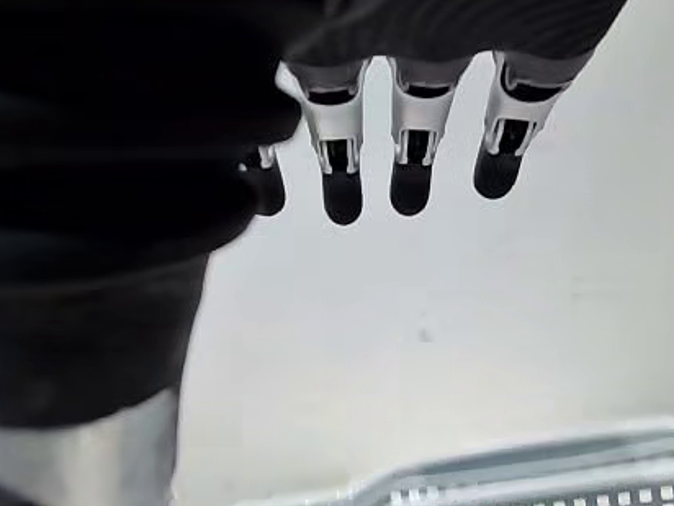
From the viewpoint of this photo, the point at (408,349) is 62.4cm away.
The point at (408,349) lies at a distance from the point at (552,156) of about 28.0cm.
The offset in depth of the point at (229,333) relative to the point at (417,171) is 49.5cm.
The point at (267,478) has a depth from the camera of 71.3cm.
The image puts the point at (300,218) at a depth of 61.3cm.
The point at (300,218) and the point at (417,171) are 44.3cm apart.
